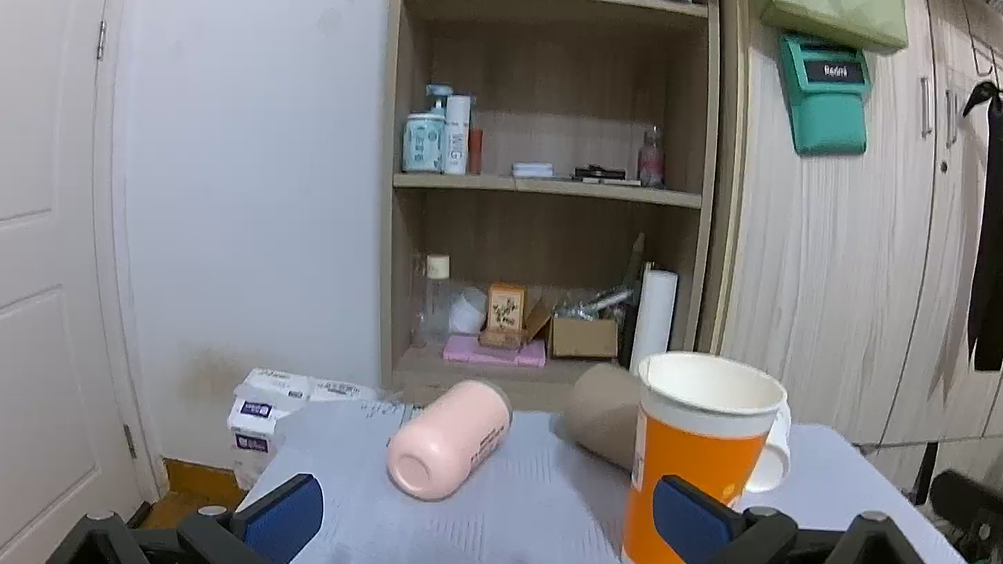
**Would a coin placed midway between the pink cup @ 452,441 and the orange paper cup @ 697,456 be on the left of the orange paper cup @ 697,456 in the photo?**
yes

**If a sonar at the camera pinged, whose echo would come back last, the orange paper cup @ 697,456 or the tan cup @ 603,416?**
the tan cup

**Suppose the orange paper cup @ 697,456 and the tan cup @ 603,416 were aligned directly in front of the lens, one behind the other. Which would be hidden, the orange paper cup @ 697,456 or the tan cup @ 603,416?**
the tan cup

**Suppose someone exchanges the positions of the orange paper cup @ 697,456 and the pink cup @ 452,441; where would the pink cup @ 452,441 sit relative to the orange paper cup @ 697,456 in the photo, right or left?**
right

